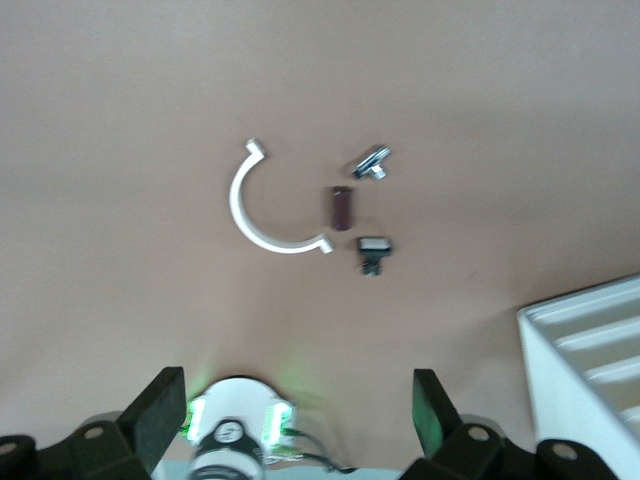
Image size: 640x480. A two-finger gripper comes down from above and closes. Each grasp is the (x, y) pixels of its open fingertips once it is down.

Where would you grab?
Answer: [[240, 231], [257, 220]]

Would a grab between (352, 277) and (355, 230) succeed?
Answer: No

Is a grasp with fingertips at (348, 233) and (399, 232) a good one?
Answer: No

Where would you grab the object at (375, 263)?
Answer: [[347, 248], [398, 247]]

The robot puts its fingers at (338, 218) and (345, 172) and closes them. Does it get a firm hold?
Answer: No

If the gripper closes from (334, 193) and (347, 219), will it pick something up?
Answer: No

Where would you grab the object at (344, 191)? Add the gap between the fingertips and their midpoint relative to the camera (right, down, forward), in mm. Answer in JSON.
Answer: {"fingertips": [[326, 206], [356, 206]], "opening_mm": 45, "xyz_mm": [27, -56, 577]}

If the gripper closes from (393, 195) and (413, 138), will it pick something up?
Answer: No

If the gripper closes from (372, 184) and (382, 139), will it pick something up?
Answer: Yes

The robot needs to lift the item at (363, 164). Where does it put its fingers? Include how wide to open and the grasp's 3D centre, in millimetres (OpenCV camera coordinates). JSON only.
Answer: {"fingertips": [[360, 151], [387, 182]], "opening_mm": 62, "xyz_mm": [72, -110, 554]}

